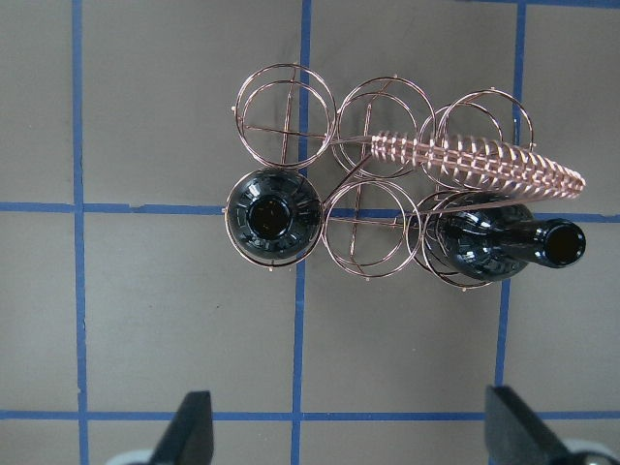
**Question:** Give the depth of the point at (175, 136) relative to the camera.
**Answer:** 48.8 cm.

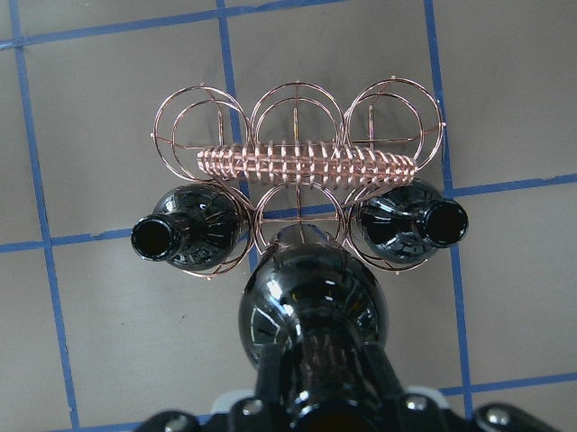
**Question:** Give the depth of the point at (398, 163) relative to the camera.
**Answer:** 17.5 cm.

